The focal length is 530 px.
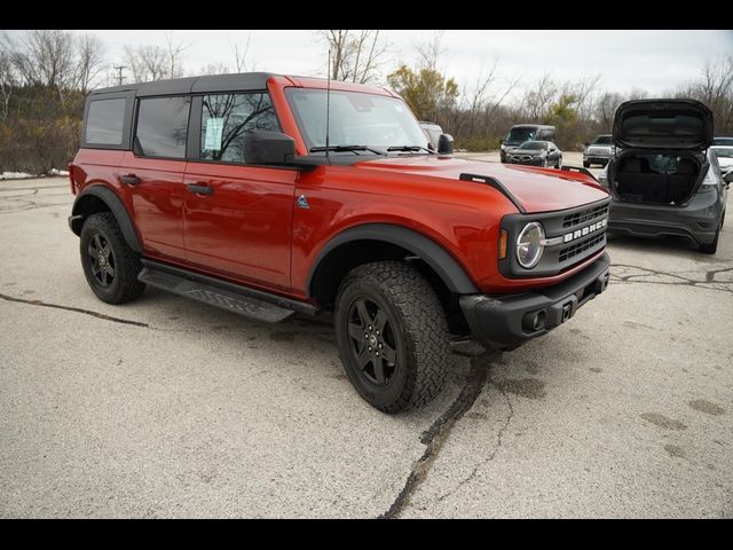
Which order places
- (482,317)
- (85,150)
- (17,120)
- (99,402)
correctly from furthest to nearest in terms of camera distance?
1. (17,120)
2. (85,150)
3. (99,402)
4. (482,317)

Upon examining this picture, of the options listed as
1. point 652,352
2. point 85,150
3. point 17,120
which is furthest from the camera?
point 17,120

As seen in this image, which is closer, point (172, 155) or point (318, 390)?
point (318, 390)

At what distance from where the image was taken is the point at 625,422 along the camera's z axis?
2904mm

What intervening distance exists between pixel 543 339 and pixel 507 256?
1.77 m

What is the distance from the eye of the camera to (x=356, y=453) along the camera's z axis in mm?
2615

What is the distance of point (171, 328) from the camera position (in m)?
4.25

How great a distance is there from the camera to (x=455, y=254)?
2639 millimetres

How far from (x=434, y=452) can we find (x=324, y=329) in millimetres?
1837

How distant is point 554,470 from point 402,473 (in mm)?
711

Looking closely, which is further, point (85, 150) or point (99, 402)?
point (85, 150)

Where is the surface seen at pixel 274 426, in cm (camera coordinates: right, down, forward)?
(-49, 80, 283)

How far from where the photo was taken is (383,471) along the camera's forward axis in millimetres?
2471

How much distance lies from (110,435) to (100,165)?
2823 millimetres

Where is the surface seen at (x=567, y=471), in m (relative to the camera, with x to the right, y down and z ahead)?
(0.93, 0.91, 2.47)

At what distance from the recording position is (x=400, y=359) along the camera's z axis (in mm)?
2807

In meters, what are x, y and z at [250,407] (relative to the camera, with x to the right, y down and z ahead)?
(-0.66, 0.75, 3.03)

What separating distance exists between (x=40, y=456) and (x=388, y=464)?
1.66 metres

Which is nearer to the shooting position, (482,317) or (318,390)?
(482,317)

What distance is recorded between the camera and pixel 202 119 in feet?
12.6

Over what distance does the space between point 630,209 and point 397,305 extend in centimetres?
577

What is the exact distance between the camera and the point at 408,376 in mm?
2775

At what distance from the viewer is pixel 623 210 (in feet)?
24.0
